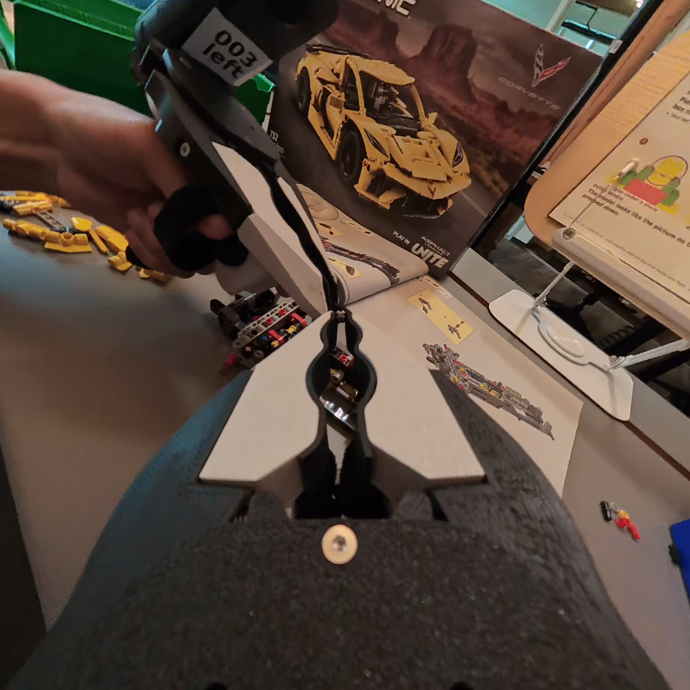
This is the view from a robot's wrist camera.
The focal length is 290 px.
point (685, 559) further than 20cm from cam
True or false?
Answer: true
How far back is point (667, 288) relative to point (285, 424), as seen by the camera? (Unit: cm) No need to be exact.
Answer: 22
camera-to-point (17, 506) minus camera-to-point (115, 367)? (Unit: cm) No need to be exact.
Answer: -6
